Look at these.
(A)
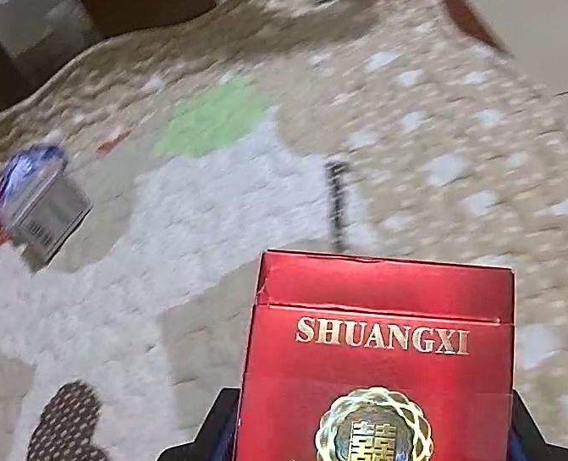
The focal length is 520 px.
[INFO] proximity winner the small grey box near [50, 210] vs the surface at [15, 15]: The small grey box near [50, 210]
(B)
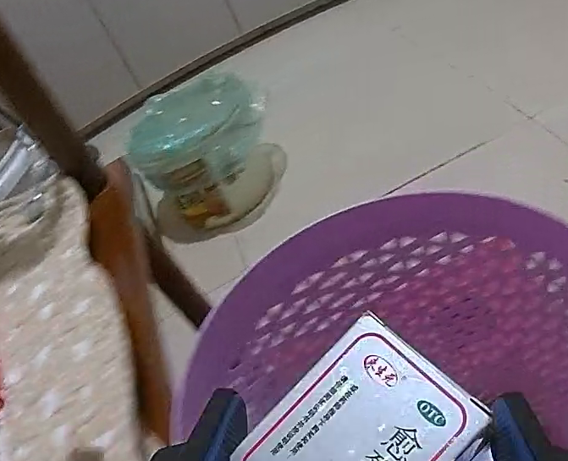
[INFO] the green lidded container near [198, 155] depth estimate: 90.9 centimetres
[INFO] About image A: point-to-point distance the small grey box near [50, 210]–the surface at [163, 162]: 7.7 centimetres
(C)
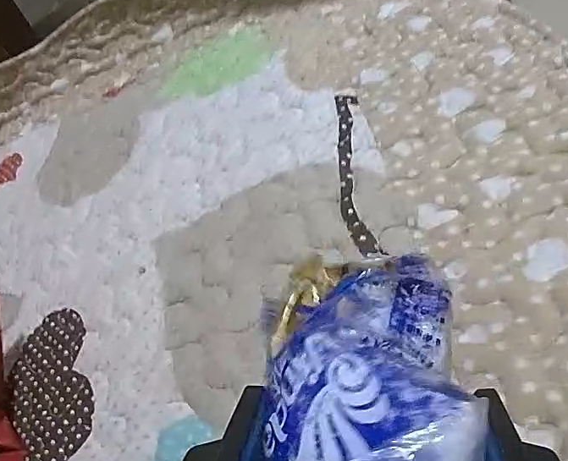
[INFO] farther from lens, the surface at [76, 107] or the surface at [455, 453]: The surface at [76, 107]
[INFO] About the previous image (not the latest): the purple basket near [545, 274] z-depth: 24.9 centimetres
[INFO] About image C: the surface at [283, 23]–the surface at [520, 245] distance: 23.1 centimetres
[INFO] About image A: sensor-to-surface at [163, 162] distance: 31.5 centimetres
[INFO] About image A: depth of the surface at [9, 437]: 23.6 centimetres
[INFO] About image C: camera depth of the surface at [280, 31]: 31.4 centimetres
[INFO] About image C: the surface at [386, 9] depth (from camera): 27.9 centimetres
